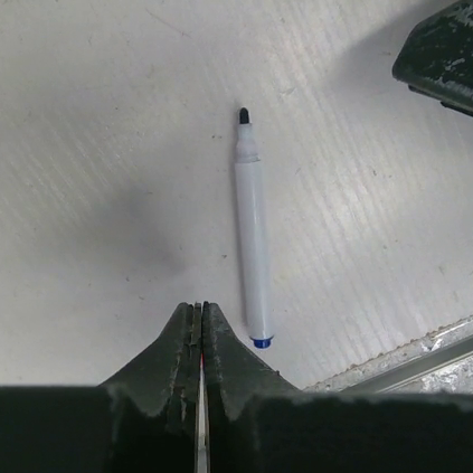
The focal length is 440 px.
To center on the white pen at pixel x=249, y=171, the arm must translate right.
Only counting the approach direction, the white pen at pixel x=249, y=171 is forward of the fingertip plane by 4 cm.
